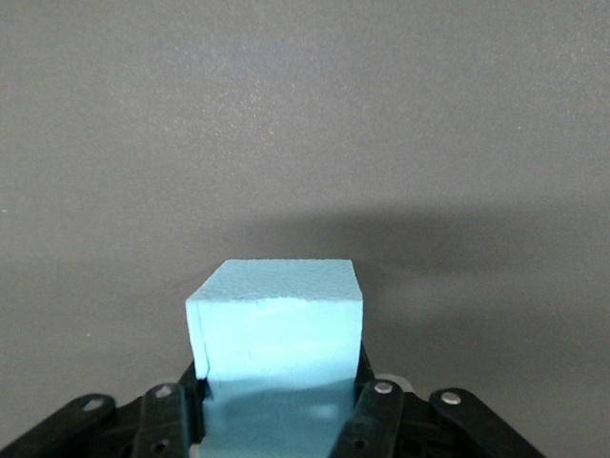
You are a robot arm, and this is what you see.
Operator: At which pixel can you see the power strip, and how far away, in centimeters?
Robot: power strip not found
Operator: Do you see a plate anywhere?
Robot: no
